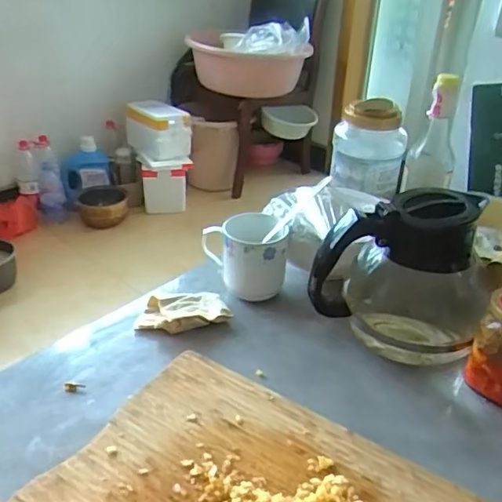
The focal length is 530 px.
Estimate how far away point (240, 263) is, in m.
0.621
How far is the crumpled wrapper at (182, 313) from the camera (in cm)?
62.2
